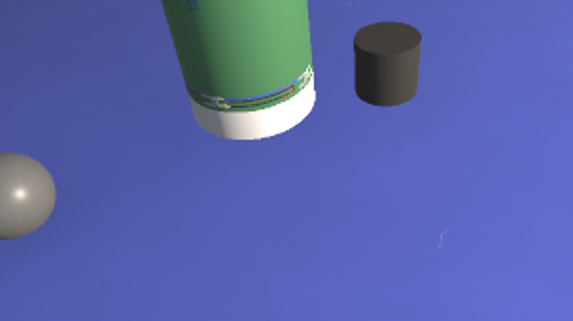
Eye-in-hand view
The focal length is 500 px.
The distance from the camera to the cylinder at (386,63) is twenty-one centimetres.
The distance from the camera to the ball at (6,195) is seventeen centimetres.
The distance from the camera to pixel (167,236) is eighteen centimetres.
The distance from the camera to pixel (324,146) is twenty-one centimetres.
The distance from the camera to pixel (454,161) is nineteen centimetres.
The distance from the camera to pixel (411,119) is twenty-two centimetres.
